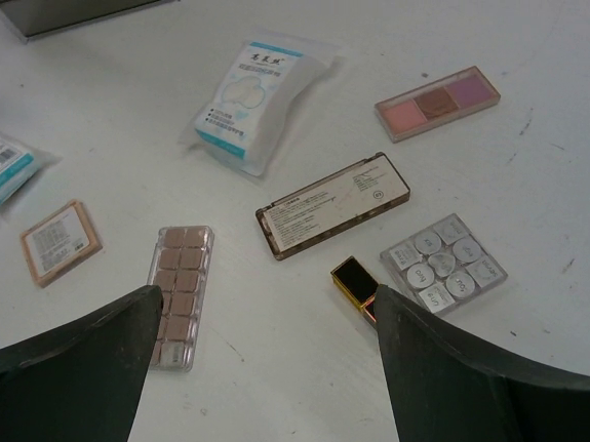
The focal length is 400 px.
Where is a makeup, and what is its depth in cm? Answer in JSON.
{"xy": [456, 96], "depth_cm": 37.7}
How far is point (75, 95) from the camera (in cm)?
51.7
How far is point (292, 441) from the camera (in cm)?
28.5
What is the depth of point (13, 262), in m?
0.416
